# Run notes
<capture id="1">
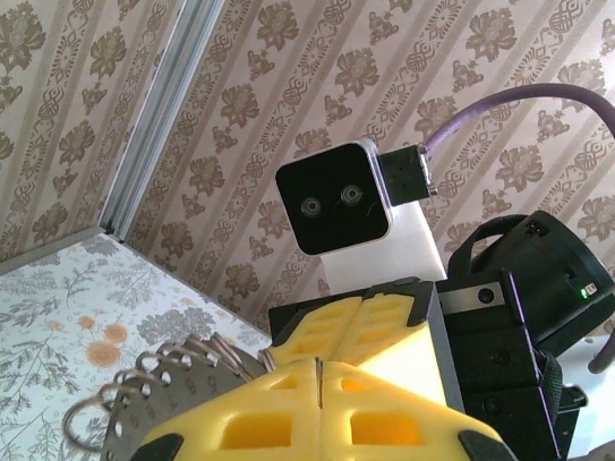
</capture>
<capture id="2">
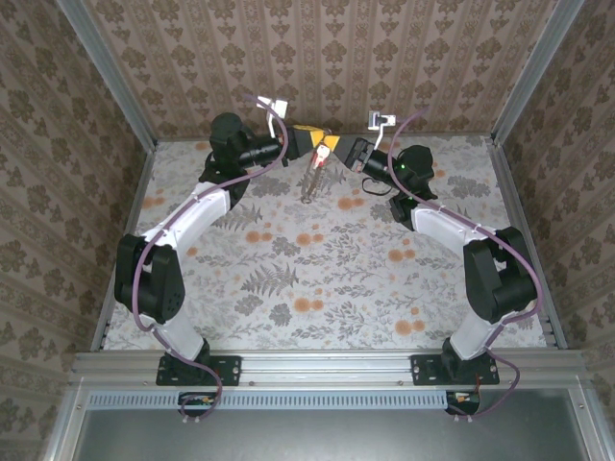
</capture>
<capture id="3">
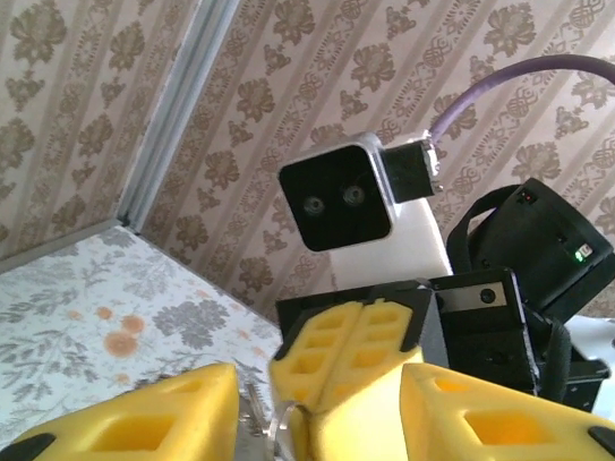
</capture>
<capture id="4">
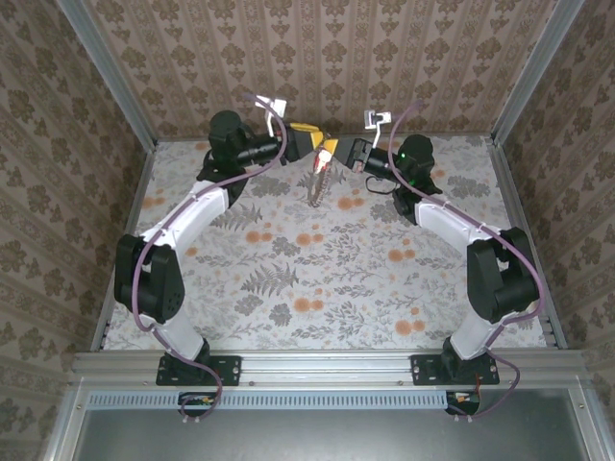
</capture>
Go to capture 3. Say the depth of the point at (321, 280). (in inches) approximately 30.6 inches
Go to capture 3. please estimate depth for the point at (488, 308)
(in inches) approximately 6.8 inches
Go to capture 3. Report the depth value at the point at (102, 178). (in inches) approximately 27.7 inches
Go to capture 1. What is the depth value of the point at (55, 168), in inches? approximately 23.8 inches
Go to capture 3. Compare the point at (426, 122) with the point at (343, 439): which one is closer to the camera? the point at (343, 439)
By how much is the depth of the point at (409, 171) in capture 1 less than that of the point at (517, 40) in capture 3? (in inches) 16.5 inches
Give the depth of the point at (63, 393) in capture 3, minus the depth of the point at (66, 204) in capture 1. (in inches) -8.4 inches
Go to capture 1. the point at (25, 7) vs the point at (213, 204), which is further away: the point at (213, 204)
